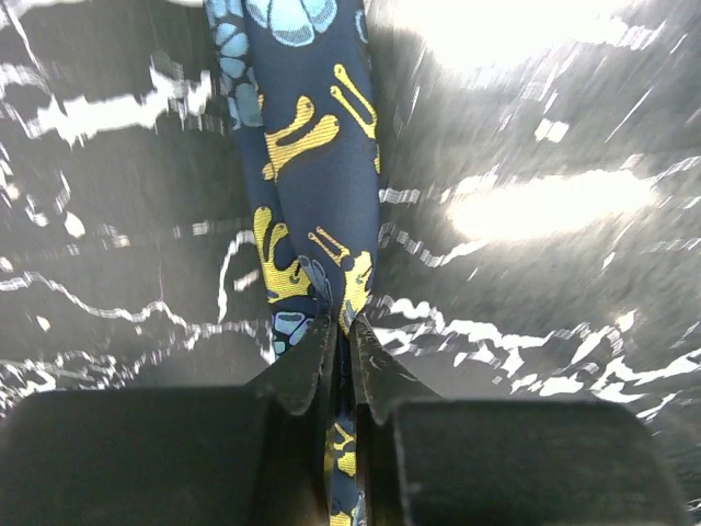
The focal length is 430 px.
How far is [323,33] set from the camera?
0.10 m

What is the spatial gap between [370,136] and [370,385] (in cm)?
6.5

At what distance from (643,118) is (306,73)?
102 mm

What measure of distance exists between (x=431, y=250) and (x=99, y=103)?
119 mm

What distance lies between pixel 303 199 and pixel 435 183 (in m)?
0.05

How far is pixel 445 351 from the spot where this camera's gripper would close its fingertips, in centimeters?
4.3

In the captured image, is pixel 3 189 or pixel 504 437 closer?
pixel 504 437

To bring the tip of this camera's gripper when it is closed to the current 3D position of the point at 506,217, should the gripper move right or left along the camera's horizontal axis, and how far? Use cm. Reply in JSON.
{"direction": "right", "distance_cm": 5.4}

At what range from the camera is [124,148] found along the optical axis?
14.1 centimetres

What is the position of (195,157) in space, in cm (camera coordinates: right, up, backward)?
(-5.2, 3.6, -14.1)

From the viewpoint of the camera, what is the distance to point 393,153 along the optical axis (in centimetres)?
13.7

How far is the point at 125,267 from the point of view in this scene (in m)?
0.16

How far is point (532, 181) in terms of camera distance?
13.7cm

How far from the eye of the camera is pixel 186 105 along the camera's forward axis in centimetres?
13.4

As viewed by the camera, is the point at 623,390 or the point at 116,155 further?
the point at 623,390

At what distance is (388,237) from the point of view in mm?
148

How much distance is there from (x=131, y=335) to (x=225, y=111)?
0.10 metres

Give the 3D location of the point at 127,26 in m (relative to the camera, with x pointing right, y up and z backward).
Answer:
(-0.067, 0.072, -0.126)

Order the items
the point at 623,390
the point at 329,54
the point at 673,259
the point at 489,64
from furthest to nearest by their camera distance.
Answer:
the point at 623,390
the point at 673,259
the point at 489,64
the point at 329,54

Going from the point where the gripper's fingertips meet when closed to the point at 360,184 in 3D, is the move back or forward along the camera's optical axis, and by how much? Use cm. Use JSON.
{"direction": "back", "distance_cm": 3.5}

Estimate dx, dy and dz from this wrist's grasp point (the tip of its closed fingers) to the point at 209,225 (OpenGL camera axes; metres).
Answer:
(-0.048, 0.034, -0.001)

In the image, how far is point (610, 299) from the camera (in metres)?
0.15

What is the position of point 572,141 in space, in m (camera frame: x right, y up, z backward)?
(0.068, 0.039, -0.132)

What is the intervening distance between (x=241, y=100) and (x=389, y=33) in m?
0.05

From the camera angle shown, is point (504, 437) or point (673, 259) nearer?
point (504, 437)

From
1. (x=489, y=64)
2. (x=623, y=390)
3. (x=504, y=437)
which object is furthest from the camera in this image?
(x=623, y=390)

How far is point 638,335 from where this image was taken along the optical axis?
158 mm
